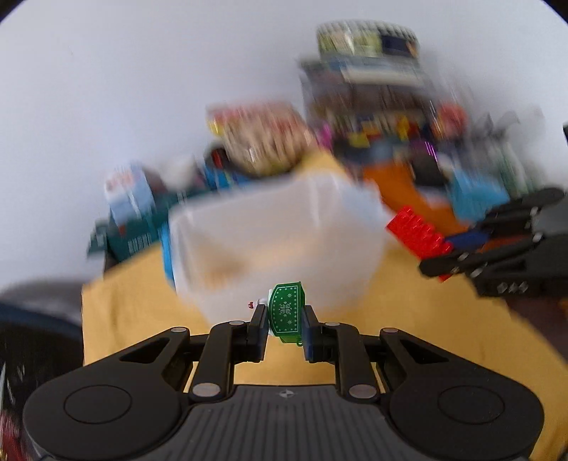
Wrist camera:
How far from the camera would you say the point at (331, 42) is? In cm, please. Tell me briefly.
Looks like 45.6 centimeters.
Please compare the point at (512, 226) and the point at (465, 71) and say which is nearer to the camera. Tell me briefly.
The point at (512, 226), by the look of it.
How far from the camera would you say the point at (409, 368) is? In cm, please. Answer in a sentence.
That's 6.7 centimeters.
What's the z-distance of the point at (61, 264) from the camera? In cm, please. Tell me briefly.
Depth: 60.8 centimeters.
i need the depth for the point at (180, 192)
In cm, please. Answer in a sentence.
It's about 57.6 centimeters away.
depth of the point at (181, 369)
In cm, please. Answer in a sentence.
It's 8.1 centimeters away.
